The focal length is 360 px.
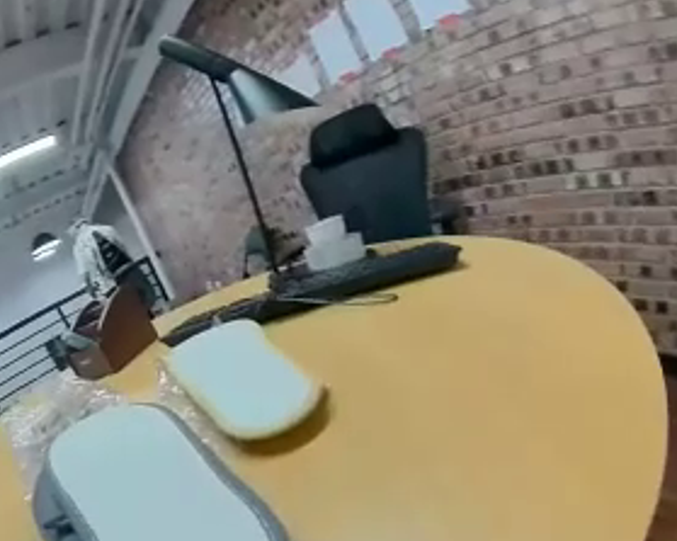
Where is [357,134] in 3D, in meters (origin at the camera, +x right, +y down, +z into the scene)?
(0.086, -0.516, 1.477)

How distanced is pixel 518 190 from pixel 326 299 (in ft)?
4.203

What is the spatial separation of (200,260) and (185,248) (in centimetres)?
31.4

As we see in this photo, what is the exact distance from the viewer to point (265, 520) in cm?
13.1

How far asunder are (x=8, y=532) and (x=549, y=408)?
39.7cm

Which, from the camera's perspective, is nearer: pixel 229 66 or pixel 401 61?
pixel 229 66

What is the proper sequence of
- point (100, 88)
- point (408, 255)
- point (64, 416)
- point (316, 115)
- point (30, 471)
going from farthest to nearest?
point (100, 88) → point (316, 115) → point (408, 255) → point (64, 416) → point (30, 471)

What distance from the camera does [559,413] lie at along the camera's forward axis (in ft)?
0.623

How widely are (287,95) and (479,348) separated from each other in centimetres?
51.5

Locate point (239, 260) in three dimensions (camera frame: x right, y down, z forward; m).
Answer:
(-0.861, -0.108, 3.243)

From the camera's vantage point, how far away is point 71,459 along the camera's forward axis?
176 mm

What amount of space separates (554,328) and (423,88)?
155.5cm

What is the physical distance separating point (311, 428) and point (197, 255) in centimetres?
387.8

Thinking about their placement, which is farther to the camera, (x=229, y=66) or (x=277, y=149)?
(x=277, y=149)

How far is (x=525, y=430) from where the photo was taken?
184 mm

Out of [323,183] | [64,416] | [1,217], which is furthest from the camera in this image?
[1,217]

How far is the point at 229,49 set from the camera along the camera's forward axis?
223.7 cm

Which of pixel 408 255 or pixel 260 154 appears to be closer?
pixel 408 255

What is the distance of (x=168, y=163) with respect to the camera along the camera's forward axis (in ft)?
11.103

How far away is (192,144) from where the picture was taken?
2979 mm

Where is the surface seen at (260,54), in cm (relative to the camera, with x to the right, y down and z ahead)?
(-37.1, -126.5, 209.4)

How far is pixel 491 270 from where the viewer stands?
0.451 metres

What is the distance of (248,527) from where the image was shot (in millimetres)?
126
